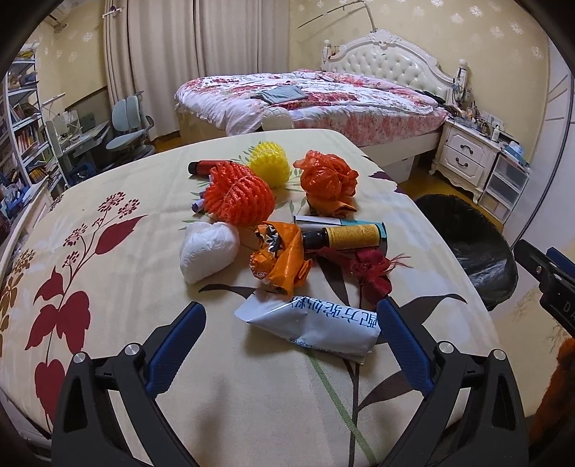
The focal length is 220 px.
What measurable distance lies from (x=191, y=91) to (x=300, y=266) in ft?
5.840

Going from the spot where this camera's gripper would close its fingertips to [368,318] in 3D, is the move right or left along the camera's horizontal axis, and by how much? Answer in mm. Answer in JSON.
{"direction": "right", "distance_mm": 48}

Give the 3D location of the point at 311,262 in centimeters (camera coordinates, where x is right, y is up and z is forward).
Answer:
(1.6, -1.5, 15.5)

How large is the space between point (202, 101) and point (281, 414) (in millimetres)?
1317

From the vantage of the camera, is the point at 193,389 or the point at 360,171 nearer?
the point at 193,389

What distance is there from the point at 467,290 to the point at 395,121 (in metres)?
1.110

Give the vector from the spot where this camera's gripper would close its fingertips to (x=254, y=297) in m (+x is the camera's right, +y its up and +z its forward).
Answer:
(-0.023, -0.003, 0.017)

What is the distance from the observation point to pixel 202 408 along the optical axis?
0.341ft

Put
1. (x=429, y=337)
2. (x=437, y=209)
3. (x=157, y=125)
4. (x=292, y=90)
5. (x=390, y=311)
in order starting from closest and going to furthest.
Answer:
(x=429, y=337), (x=390, y=311), (x=437, y=209), (x=292, y=90), (x=157, y=125)

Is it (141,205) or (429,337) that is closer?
(429,337)

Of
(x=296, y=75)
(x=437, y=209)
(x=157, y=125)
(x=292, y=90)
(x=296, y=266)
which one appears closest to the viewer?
(x=296, y=266)

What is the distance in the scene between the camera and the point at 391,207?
0.250 m

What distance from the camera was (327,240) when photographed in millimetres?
181

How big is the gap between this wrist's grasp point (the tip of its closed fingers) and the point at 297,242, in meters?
0.045

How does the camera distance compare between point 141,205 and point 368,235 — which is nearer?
point 368,235

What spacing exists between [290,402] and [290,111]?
77.0cm

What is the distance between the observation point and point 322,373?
0.125m

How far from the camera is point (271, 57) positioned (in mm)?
2313

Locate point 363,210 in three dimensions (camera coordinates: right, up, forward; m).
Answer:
(0.086, 0.036, 0.242)

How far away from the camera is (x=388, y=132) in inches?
38.19

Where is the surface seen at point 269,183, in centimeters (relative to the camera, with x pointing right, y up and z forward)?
(-2.3, 6.9, 25.5)

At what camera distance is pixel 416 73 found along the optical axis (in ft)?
4.676

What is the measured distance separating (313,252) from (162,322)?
13.7 centimetres

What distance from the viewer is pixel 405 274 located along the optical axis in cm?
18.1

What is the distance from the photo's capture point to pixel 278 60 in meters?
2.398

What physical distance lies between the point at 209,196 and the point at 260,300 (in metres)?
0.119

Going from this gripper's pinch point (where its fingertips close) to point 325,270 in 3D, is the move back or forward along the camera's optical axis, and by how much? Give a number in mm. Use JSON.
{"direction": "forward", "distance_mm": 53}
